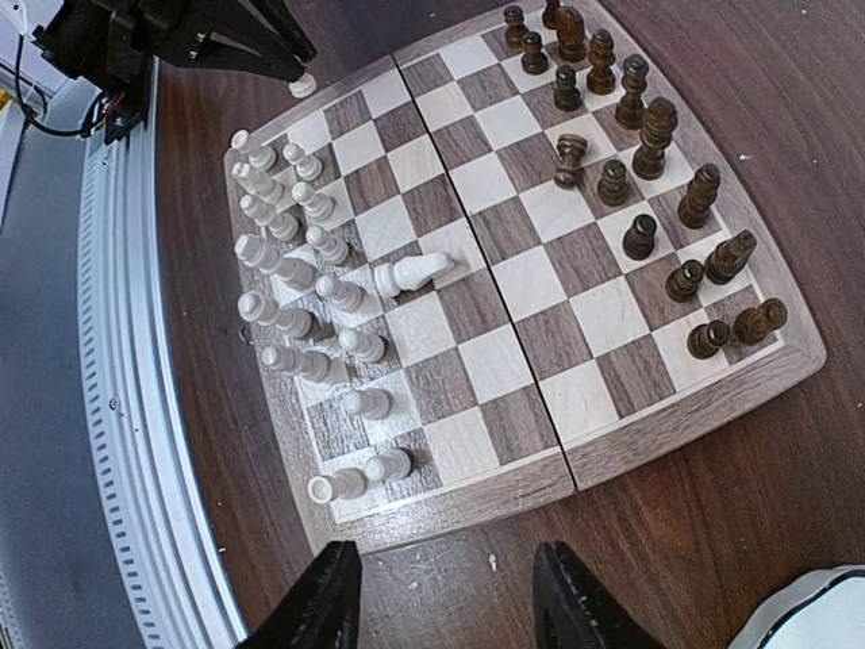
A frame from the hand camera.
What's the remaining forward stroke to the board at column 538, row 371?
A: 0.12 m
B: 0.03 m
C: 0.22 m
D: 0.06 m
A
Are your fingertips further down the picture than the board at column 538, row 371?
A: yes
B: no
A
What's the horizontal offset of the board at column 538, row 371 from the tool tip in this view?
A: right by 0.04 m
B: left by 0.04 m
A
